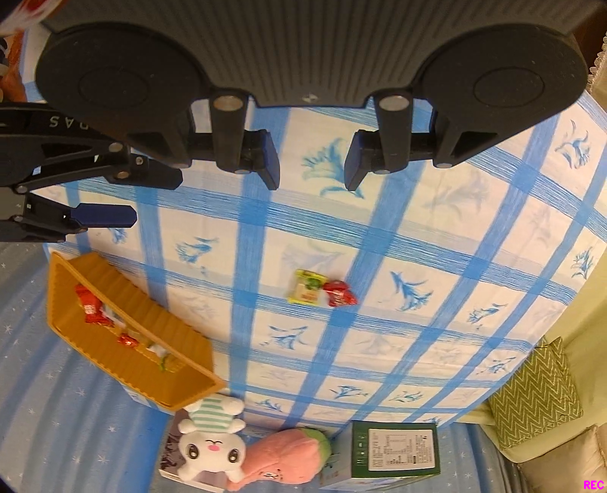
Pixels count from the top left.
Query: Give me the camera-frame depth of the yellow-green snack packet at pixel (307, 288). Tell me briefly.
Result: Close to 287 mm.
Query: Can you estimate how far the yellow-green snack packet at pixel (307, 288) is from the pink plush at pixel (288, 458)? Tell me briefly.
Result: About 411 mm apart.
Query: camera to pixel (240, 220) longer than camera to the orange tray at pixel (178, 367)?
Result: No.
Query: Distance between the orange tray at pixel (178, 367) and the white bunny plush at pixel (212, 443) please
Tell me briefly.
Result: 149 mm
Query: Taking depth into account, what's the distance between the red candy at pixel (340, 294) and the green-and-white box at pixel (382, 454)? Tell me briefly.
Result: Close to 401 mm.
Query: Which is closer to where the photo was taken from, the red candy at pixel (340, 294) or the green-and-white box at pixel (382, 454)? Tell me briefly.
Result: The nearer one is the red candy.
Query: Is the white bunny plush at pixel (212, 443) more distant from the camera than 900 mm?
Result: No.
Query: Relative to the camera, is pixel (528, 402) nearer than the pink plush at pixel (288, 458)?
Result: No.
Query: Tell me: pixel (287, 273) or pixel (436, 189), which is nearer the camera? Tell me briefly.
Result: Pixel (436, 189), by the look of it.
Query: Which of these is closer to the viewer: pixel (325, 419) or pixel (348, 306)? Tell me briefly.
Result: It's pixel (348, 306).
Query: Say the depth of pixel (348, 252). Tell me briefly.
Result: 272 mm, roughly.
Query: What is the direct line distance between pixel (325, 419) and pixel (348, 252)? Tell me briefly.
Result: roughly 410 mm
